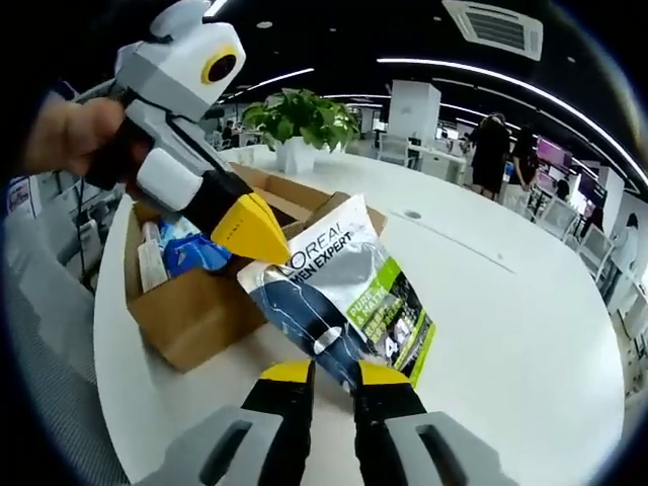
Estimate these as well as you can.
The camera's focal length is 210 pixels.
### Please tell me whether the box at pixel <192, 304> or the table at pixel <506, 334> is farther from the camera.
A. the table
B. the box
A.

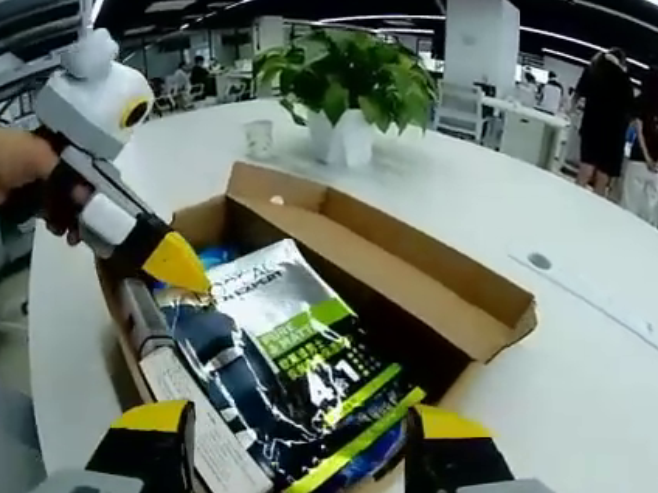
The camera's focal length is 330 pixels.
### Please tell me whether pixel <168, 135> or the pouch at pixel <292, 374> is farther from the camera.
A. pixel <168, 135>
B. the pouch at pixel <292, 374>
A.

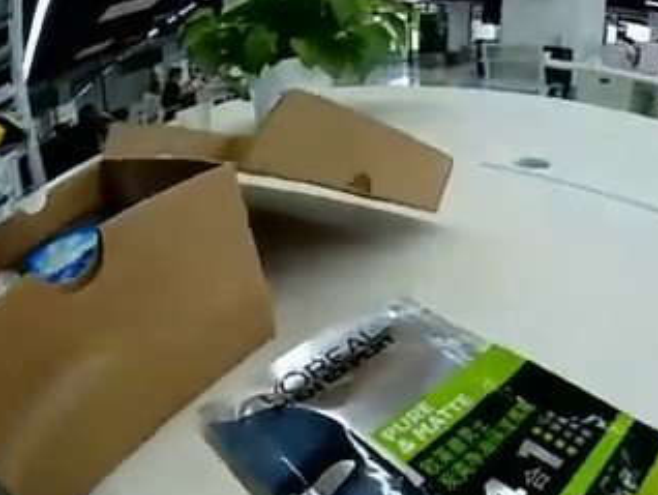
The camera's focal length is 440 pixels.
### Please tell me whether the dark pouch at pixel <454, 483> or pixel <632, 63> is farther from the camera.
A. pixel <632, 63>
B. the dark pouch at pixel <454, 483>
A.

